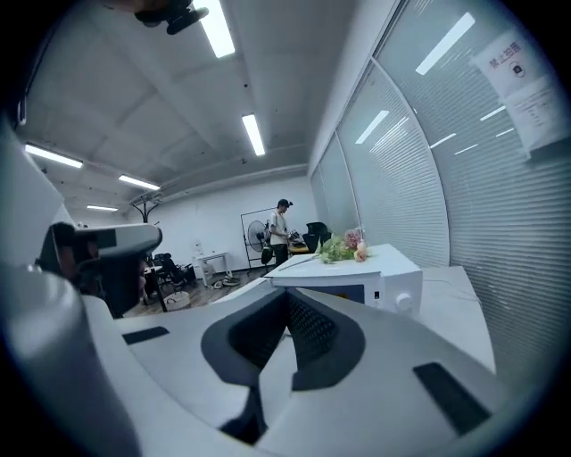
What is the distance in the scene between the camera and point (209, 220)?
14.700 feet

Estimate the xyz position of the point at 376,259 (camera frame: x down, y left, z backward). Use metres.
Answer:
(0.118, -0.315, -0.417)

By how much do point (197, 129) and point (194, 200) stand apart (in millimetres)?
2724

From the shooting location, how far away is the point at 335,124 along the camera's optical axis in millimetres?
1609

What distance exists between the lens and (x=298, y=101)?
235.3 centimetres

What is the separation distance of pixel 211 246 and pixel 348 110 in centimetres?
516.3

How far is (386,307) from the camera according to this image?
0.953 feet

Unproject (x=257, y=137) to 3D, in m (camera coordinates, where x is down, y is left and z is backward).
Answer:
(-1.738, 0.575, -2.357)

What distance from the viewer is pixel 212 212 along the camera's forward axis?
4.484 m

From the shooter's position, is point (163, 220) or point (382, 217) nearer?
point (382, 217)

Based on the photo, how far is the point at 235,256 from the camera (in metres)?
4.437

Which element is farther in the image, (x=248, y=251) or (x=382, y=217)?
(x=248, y=251)

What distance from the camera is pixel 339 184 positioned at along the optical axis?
213.5cm

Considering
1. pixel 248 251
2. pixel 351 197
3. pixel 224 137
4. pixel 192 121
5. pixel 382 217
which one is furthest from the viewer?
pixel 248 251

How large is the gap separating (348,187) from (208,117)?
335.8cm

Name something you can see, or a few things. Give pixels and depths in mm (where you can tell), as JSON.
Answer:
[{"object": "person", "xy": [281, 224]}, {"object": "microwave", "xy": [366, 272], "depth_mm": 342}]

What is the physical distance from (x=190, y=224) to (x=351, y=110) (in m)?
5.638

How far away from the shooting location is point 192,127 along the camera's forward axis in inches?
96.48
